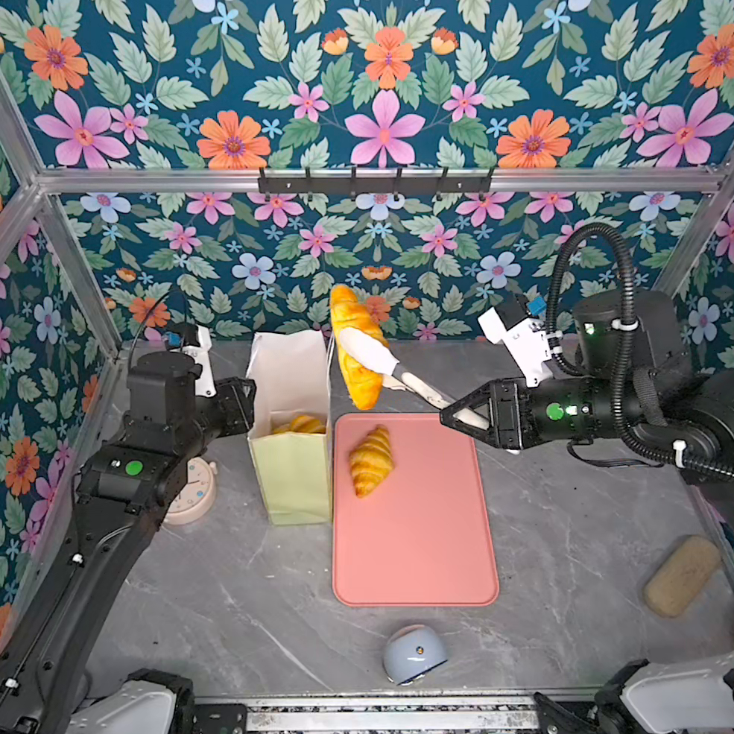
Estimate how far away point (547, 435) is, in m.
0.505
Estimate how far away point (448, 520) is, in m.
0.959
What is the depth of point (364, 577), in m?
0.893
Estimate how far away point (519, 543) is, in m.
0.941
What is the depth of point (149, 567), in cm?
91.7
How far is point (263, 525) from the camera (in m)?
0.958
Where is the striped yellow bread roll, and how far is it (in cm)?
(302, 423), 95.2 cm
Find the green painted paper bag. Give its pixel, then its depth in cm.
(290, 433), 76.1 cm
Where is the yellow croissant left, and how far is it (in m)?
(371, 458), 0.985 m
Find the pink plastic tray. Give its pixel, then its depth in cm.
(411, 527), 96.6 cm
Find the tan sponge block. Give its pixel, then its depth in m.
(671, 587), 0.856 m
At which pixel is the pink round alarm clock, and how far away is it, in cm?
(192, 504), 95.1 cm
